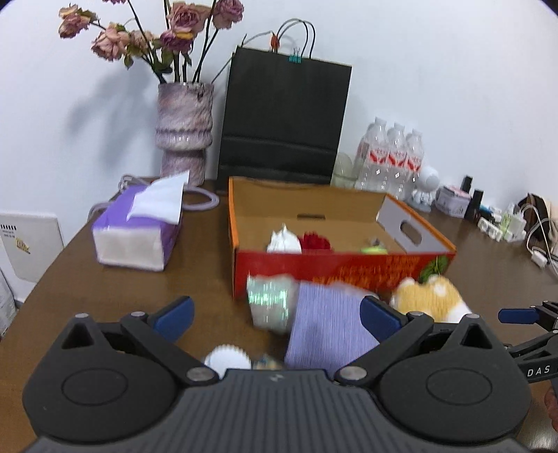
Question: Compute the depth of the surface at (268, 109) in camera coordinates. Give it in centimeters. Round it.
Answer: 49 centimeters

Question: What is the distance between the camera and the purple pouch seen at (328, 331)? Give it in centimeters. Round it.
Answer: 20 centimeters

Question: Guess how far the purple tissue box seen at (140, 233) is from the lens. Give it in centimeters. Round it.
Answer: 28 centimeters

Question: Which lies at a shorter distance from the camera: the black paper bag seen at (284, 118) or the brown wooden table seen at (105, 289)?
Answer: the brown wooden table

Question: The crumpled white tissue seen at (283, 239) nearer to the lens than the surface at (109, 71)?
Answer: yep

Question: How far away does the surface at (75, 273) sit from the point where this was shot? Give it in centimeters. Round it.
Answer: 27 centimeters

